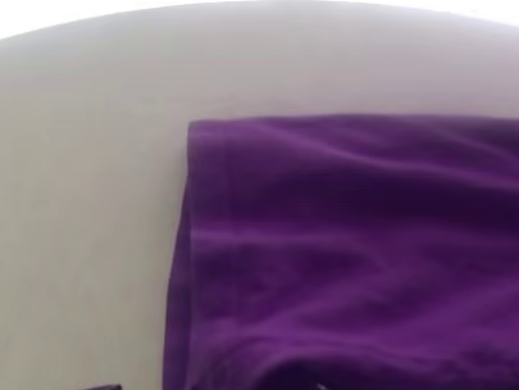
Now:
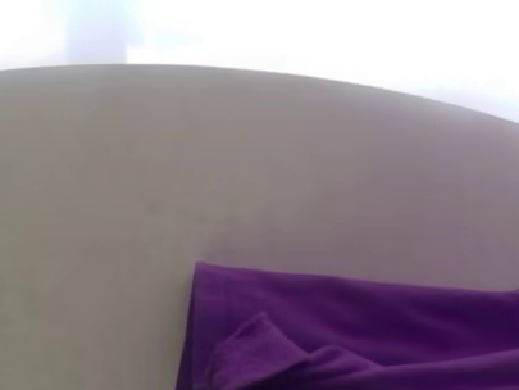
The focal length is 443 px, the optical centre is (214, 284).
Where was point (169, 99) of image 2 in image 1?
[164, 29]
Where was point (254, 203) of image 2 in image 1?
[255, 86]
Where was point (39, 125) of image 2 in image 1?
[40, 65]
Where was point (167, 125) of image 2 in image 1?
[162, 45]
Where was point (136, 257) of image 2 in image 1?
[131, 139]
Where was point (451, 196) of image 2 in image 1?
[468, 76]
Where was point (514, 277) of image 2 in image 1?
out of view
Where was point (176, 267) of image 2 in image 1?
[174, 141]
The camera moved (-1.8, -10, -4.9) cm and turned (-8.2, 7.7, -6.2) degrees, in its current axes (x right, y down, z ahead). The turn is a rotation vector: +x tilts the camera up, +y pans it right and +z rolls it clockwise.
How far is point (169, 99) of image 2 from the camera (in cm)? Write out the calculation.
Same point in image 1: (164, 29)
Lens distortion: too large to triangulate
Estimated depth ~ 30.5 cm
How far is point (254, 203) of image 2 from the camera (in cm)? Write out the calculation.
Same point in image 1: (255, 86)
Lens distortion: too large to triangulate
Estimated depth ~ 28.0 cm
